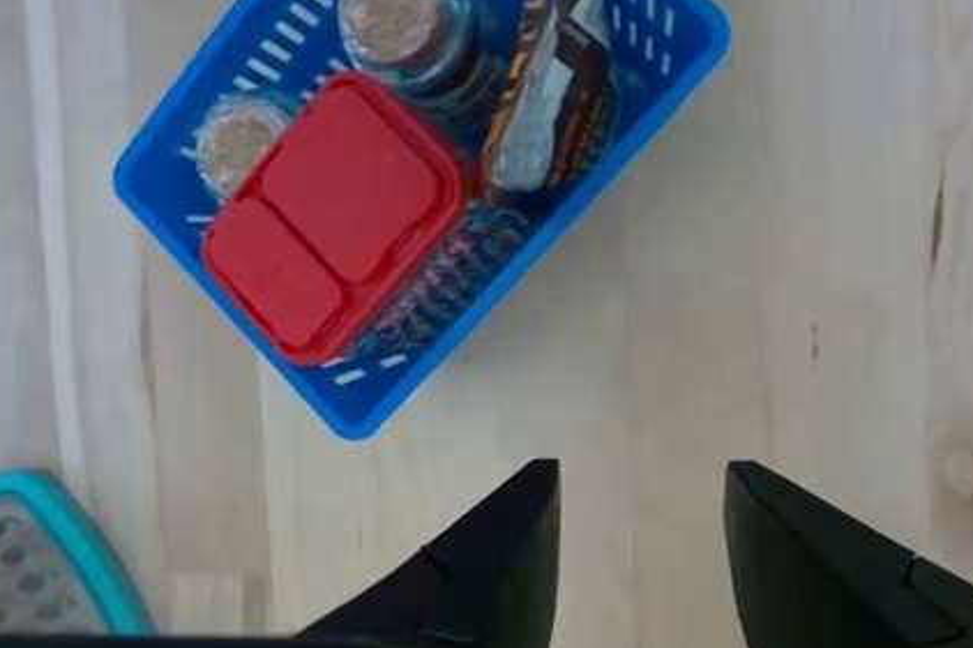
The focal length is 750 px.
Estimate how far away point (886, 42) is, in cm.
23.1
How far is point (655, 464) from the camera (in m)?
0.254
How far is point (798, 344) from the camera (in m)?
0.242
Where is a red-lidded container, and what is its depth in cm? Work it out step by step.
Position in the image: (333, 215)
Edges: (252, 317), (420, 118)
Size in the image = sqrt((420 - 252)^2 + (317 - 118)^2) = 260 px
True size: about 6.5 cm
Depth = focal length * true size / size in the image = 750 * 6.5 / 260 = 18.8 cm
